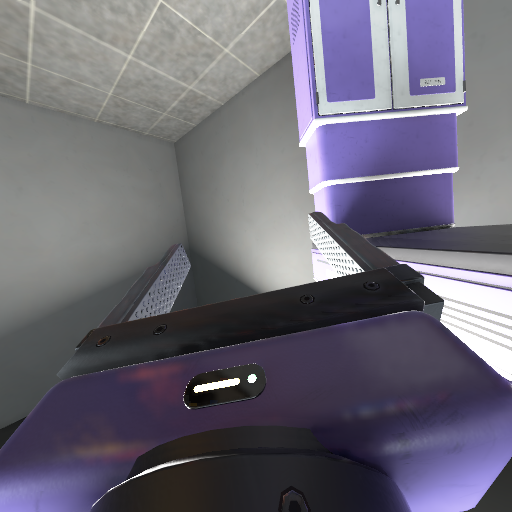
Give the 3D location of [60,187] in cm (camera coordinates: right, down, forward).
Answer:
(-169.4, -59.3, 182.2)

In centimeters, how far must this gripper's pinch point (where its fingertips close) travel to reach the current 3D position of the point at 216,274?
230.3

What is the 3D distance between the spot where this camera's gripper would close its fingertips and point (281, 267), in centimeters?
165.0

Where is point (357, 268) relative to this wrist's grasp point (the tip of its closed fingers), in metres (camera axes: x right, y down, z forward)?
(0.056, 0.019, -0.085)

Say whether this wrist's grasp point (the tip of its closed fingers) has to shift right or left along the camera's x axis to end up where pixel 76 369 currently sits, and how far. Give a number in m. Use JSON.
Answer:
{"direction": "left", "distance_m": 0.047}

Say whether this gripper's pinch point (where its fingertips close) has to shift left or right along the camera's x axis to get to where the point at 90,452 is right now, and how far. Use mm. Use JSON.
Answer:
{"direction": "left", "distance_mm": 25}

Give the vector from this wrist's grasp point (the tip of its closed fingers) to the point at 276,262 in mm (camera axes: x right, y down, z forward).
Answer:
(188, 70, 1658)

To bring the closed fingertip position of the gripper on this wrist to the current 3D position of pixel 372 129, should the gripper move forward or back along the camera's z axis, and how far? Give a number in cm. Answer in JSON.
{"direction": "forward", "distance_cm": 47.2}

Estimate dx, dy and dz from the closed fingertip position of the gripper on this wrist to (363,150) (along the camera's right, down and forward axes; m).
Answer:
(0.345, -0.318, 0.475)

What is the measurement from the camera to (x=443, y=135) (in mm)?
674

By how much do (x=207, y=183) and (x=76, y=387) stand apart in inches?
96.21

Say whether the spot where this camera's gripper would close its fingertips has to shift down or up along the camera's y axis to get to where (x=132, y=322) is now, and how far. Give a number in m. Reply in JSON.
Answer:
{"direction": "down", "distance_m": 0.038}

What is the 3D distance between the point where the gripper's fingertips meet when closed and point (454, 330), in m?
0.301

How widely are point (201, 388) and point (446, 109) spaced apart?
98.9 centimetres

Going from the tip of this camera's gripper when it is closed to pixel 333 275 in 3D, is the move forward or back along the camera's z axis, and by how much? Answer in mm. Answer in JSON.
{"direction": "forward", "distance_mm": 446}

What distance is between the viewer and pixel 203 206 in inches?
94.87

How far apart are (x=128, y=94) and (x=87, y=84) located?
266 millimetres

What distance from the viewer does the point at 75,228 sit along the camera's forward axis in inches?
74.37

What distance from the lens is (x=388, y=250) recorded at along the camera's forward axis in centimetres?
39.0

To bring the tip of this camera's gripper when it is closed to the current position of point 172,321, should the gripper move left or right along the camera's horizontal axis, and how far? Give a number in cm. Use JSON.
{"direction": "left", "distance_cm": 2.1}
